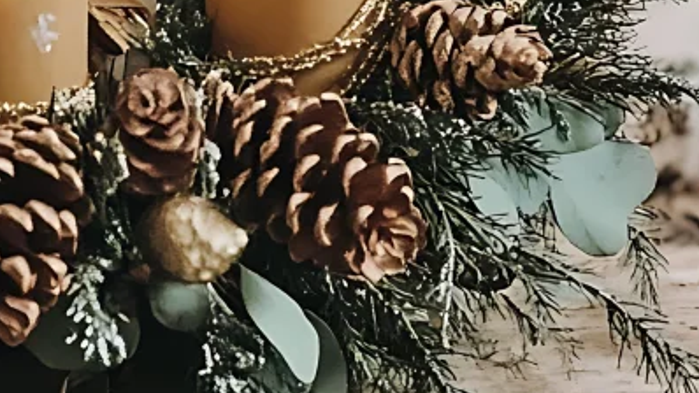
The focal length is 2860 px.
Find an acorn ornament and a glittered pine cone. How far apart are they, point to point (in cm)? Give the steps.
Acorn ornament: pixel (190, 239), depth: about 88.0 cm
Glittered pine cone: pixel (7, 228), depth: about 86.7 cm
Difference in the image plane: about 5.6 cm
Depth difference = 88.0 - 86.7 = 1.3 cm
Straight-line distance = sqrt(difference in the image plane^2 + depth difference^2) = sqrt(5.6^2 + 1.3^2) = 5.7 cm
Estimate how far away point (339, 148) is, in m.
0.885
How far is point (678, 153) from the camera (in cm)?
109.3
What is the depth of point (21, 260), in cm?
86.4
